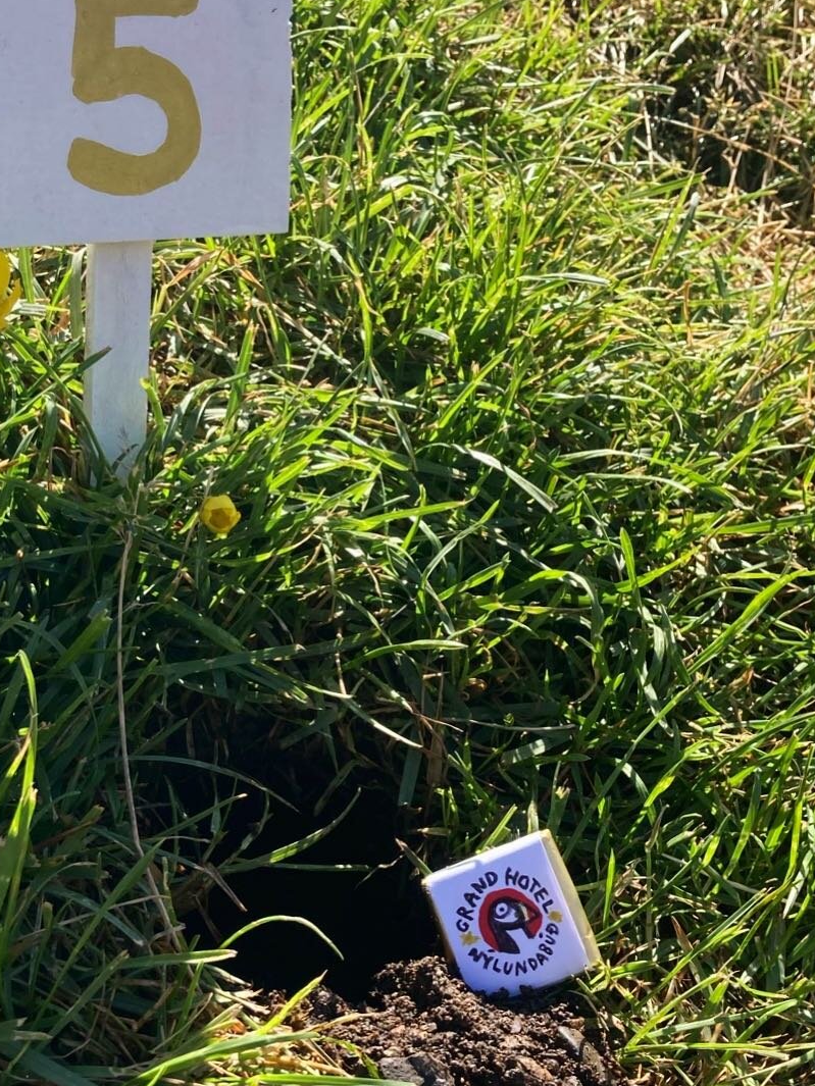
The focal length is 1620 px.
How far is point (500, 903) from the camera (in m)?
0.472
